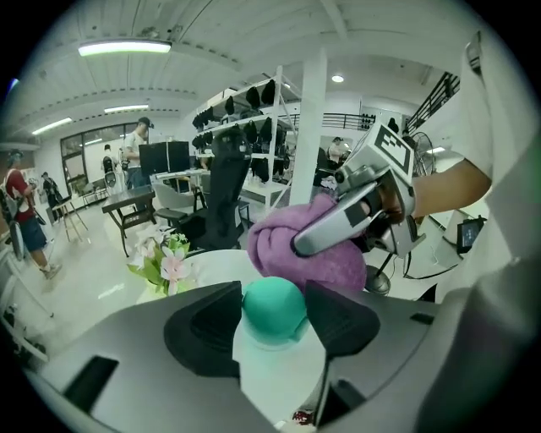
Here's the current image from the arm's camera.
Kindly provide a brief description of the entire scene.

The scene is a bright, white-walled indoor space with ceiling lights, shelving, tables and several people in the background. In the foreground, dark gripper jaws flank a rounded teal object, and a second device with a black-and-white marker holds a purple cloth. Pink and white flowers with green leaves stand nearby on the left.

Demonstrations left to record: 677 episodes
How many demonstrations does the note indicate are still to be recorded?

677 episodes

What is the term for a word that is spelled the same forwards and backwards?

Such a word is called a palindrome.

If I'm looking through this camera, how far away is the cloth near x=314, y=254?

~12.1cm.

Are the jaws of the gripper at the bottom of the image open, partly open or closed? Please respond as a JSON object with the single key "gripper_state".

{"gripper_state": "partly open"}

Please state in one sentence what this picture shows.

The picture shows a fisheye view from a gripper with a rounded teal object between its dark jaws, while another gripping device beside it holds a purple cloth in a bright indoor workspace.

